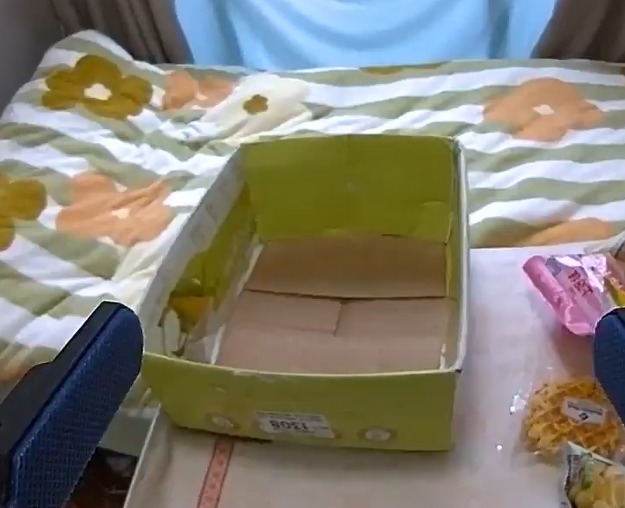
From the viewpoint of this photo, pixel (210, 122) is 1.34 m away.
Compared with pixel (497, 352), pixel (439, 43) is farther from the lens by 1.01 m.
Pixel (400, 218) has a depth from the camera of 0.64 m.
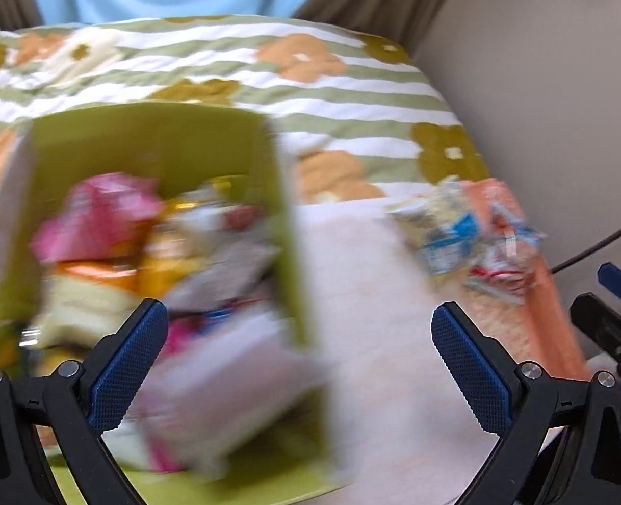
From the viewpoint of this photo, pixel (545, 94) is 0.68 m away.
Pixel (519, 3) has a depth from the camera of 0.63 m.
